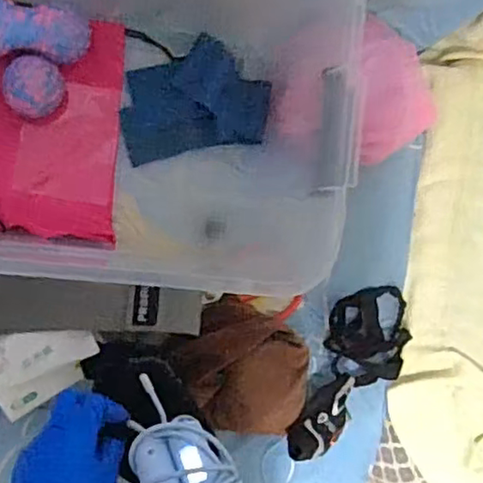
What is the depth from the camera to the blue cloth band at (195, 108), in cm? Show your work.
Edges: (120, 111), (269, 111)
Physical span parallel to the image plane ≈ 19.2 cm
Span in the image = 269 - 120 = 149 px
Focal length ≈ 600 px
Distance = focal length * physical span / span in the image = 600 * 19.2 / 149 = 77.3 cm
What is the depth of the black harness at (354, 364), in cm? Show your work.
Edges: (383, 285), (321, 455)
Physical span parallel to the image plane ≈ 24.6 cm
Span in the image = sqrt((383 - 321)^2 + (455 - 285)^2) = 181 px
Distance = focal length * physical span / span in the image = 600 * 24.6 / 181 = 81.5 cm
